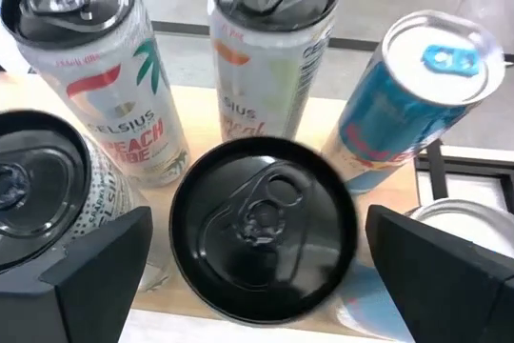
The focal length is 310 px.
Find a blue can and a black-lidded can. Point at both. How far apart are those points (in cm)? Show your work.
Blue can: pixel (422, 86), depth ≈ 13.3 cm
Black-lidded can: pixel (263, 221), depth ≈ 8.8 cm
Gap across the image ≈ 8.9 cm
Depth gap = 13.3 - 8.8 = 4.5 cm
Total distance = sqrt(gap across the image^2 + depth gap^2) = sqrt(8.9^2 + 4.5^2) = 10.0 cm
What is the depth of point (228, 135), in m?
0.20
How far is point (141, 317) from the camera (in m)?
0.36
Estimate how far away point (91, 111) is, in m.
0.15
